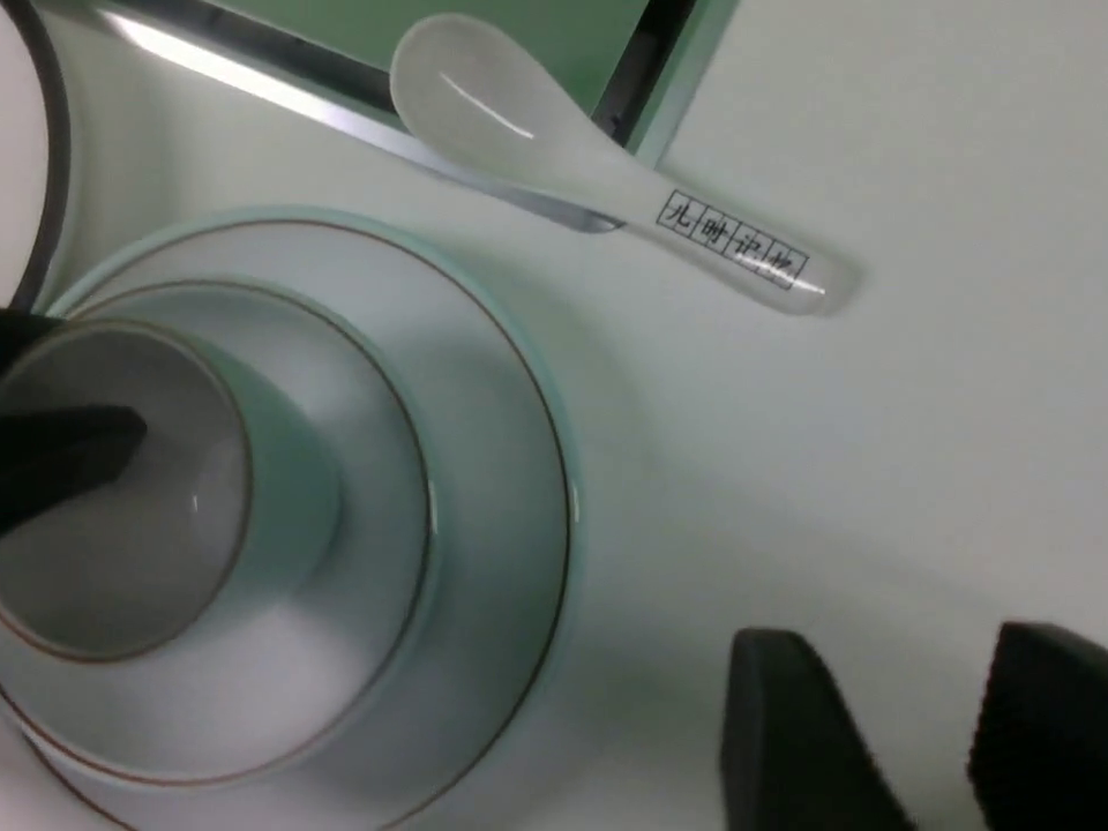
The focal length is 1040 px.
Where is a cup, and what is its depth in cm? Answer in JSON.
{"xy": [197, 538], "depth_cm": 21.2}
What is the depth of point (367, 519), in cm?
25.2
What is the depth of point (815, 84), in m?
0.28
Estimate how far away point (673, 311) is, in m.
0.28
